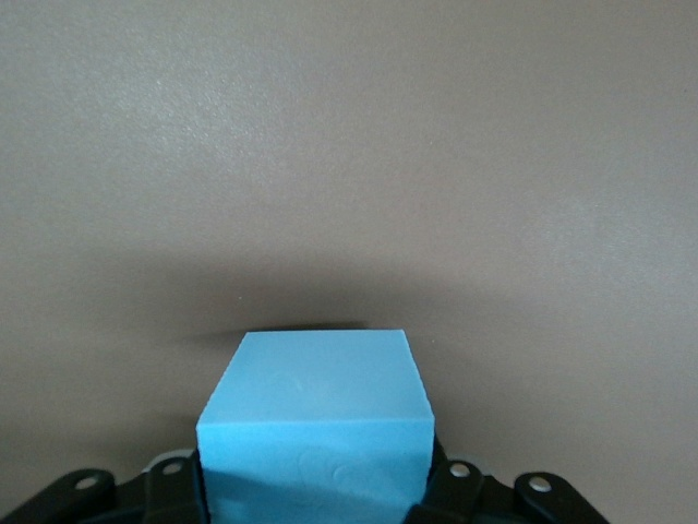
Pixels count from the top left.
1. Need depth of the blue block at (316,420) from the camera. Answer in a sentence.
The estimated depth of the blue block at (316,420) from the camera is 11.2cm.
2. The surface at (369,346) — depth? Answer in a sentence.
The photo places the surface at (369,346) at a depth of 15.1cm.
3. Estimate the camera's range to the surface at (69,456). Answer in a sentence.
The distance from the camera to the surface at (69,456) is 16.4cm.
